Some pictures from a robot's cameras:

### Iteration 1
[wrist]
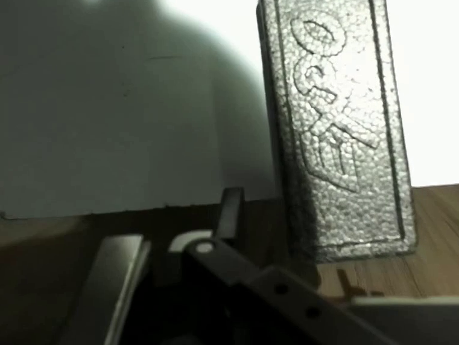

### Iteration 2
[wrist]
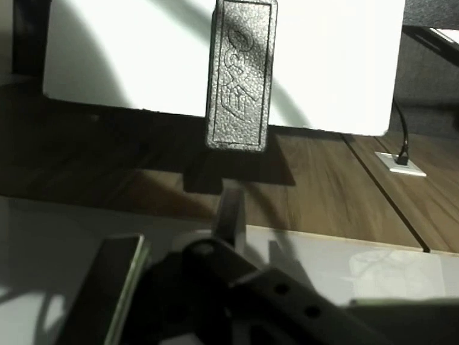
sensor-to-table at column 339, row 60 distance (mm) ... 370
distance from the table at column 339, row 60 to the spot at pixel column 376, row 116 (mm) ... 58
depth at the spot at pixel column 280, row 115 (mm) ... 380
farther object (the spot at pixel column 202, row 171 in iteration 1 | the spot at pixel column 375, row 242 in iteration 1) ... spot at pixel column 202, row 171 in iteration 1
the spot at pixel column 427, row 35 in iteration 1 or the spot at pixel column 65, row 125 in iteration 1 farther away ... spot at pixel column 65, row 125 in iteration 1
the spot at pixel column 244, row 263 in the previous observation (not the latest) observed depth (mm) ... 100
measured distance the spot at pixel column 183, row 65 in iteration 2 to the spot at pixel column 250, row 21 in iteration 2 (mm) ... 71
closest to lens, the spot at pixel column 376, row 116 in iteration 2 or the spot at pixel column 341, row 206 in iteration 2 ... spot at pixel column 376, row 116 in iteration 2
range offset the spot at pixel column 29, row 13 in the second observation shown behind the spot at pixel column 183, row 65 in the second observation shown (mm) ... 925
